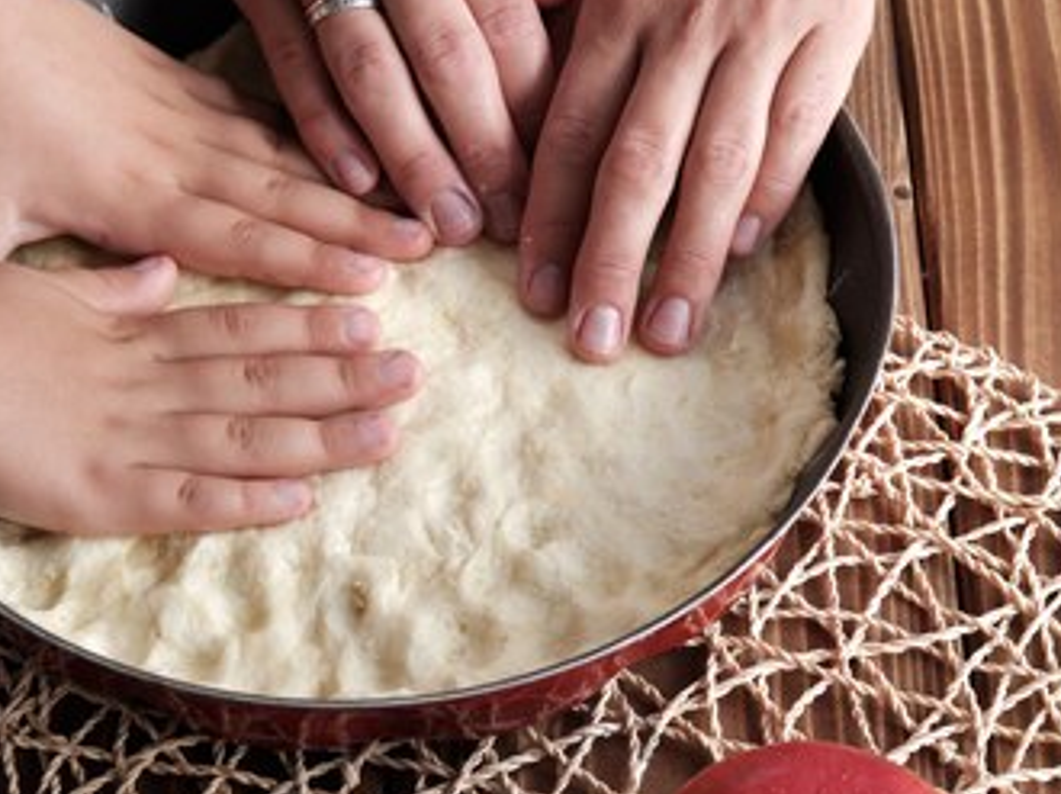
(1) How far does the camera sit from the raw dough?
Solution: 80.6 cm.
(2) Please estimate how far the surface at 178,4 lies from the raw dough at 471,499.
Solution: 18.1 cm.
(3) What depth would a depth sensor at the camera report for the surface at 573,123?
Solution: 82.6 cm.
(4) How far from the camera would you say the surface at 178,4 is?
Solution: 88.5 cm.
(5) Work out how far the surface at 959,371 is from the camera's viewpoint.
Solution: 84.3 cm.
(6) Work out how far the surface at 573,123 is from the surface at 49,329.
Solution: 14.5 cm.
